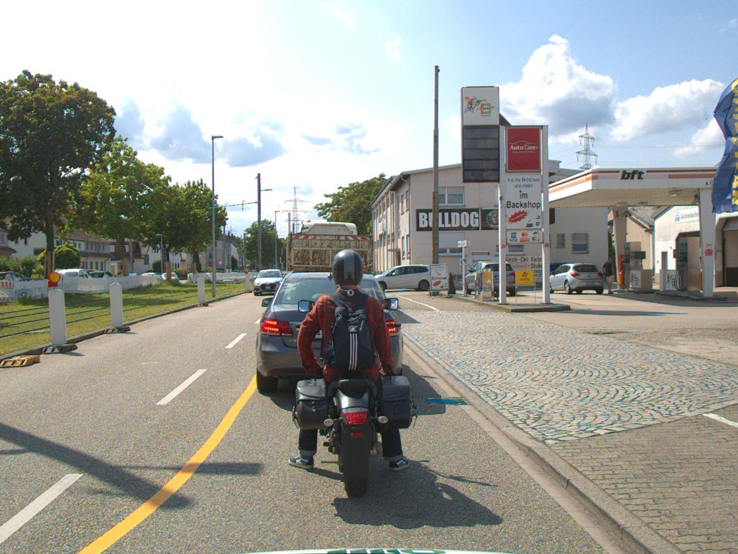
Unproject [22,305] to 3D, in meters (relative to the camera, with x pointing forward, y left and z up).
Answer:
(33.78, 15.94, -1.24)

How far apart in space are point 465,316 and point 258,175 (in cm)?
5068

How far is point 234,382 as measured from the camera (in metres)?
10.2

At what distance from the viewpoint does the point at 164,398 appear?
29.0ft

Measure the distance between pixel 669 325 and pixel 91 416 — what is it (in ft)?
48.5

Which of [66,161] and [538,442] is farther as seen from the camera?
[66,161]

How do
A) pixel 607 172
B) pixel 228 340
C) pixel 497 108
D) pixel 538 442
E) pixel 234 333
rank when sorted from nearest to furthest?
pixel 538 442 → pixel 228 340 → pixel 234 333 → pixel 497 108 → pixel 607 172

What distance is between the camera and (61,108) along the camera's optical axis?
128 feet

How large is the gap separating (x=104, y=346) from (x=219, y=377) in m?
6.05

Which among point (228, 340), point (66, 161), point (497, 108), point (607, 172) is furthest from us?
point (66, 161)

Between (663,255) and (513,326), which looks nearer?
(513,326)

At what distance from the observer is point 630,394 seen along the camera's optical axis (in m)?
8.79

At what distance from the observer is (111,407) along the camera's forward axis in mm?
8360

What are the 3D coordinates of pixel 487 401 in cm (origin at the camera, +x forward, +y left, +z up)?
(872, -138, -138)

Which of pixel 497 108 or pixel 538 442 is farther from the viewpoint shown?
pixel 497 108

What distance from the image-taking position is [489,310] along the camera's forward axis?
2452cm

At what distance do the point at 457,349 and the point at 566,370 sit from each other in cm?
352

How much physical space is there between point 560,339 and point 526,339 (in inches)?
26.1

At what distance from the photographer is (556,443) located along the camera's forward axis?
6.42 meters

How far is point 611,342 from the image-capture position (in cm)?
1412

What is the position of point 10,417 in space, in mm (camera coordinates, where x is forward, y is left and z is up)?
(7948, 3875, -1443)

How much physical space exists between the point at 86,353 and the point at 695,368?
10.7 m

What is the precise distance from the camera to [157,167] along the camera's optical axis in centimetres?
6145
